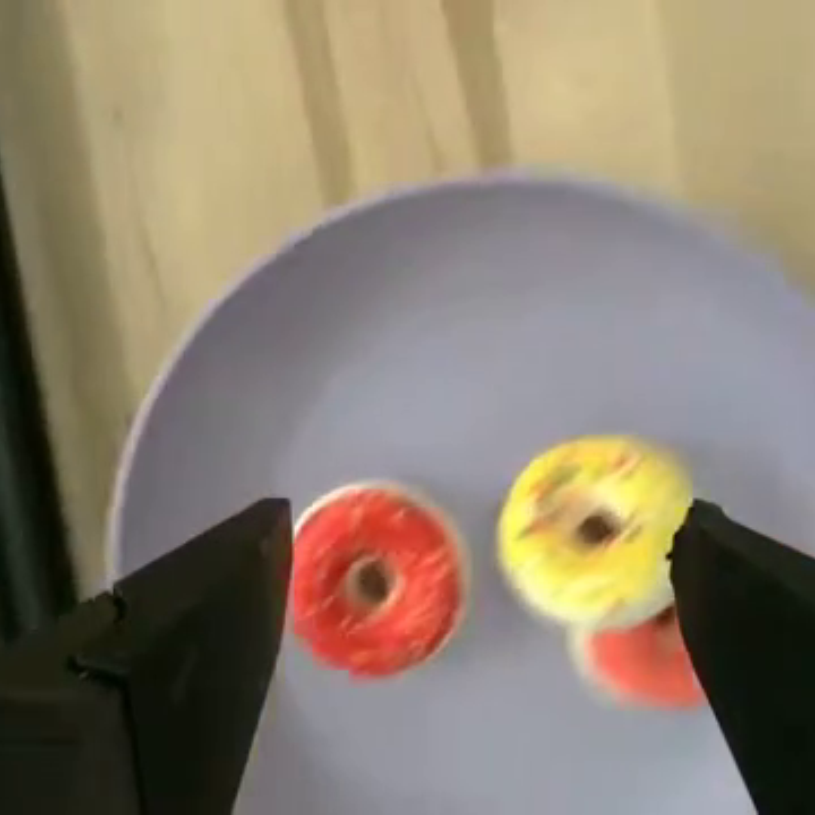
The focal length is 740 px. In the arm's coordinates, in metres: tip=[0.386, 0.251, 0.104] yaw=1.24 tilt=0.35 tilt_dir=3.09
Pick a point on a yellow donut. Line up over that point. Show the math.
Yellow donut: at (594, 526)
Spot straight below the gripper: (498, 481)
Gap right in the image: about 0.023 m
Gap up in the image: about -0.008 m
Image right, in the arm's axes = (cos(yaw), sin(yaw)) = (cos(1.24), sin(1.24)) = (0.325, 0.946)
Image up, in the arm's axes = (-sin(yaw), cos(yaw)) = (-0.946, 0.325)
Move = gap right * image right + gap up * image up = 0.023 * (0.325, 0.946) + (-0.008) * (-0.946, 0.325) = (0.015, 0.019) m
Goal = tip + move = (0.386, 0.251) + (0.015, 0.019) = (0.401, 0.270) m
Distance to move = sqrt(0.015^2 + 0.019^2) = 0.024 m
Lined up to begin with (within 0.02 m)? 0.024 >= 0.02, so no
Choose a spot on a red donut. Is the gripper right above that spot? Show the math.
Red donut: at (641, 659)
Spot straight below the gripper: (498, 481)
Gap right in the image: about 0.035 m
Gap up in the image: about -0.042 m
Image right, in the arm's axes = (cos(yaw), sin(yaw)) = (cos(1.24), sin(1.24)) = (0.325, 0.946)
Image up, in the arm's axes = (-sin(yaw), cos(yaw)) = (-0.946, 0.325)
Move = gap right * image right + gap up * image up = 0.035 * (0.325, 0.946) + (-0.042) * (-0.946, 0.325) = (0.051, 0.019) m
Goal = tip + move = (0.386, 0.251) + (0.051, 0.019) = (0.437, 0.270) m
Distance to move = sqrt(0.051^2 + 0.019^2) = 0.054 m
Lined up (within 0.02 m)? 0.054 >= 0.02, so no
